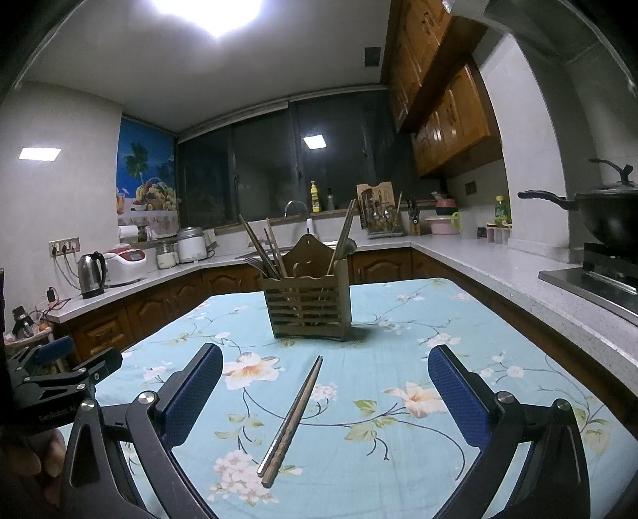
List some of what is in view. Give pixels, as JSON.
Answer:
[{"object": "black wok", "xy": [601, 211]}]

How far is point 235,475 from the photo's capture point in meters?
0.153

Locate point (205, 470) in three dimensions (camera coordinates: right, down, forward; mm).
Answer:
(-111, 184, 154)

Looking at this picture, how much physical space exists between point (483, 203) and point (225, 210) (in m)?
2.221

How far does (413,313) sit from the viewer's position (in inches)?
18.97

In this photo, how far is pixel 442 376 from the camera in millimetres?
90

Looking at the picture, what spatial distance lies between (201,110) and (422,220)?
230.7 centimetres

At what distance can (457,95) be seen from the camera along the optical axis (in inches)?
31.73

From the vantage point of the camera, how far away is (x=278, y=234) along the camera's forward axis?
6.705ft

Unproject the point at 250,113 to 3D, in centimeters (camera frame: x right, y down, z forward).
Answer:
(-73.3, -158.6, 198.7)

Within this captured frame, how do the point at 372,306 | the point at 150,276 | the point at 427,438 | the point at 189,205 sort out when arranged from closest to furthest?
the point at 427,438
the point at 372,306
the point at 150,276
the point at 189,205

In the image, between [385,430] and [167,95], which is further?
[167,95]

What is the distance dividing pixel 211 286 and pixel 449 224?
174.0 cm

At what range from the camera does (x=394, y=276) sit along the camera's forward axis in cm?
143.4

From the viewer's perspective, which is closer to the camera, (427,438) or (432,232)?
(427,438)

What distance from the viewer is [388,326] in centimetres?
43.9

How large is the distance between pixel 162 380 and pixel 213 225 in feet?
7.348

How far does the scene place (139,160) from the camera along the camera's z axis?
1603 mm
